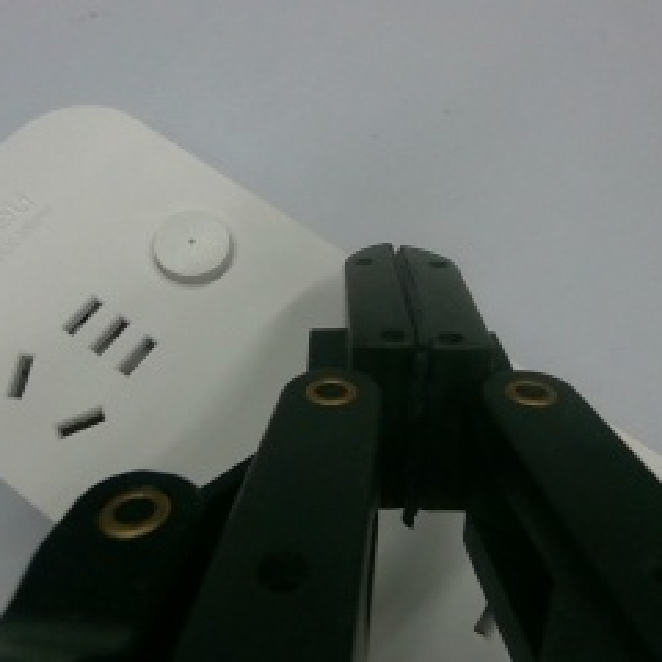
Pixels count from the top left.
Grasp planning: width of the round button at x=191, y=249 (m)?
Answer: 0.014
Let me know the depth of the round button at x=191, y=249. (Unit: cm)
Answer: 11.2
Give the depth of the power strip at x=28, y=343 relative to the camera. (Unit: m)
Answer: 0.104
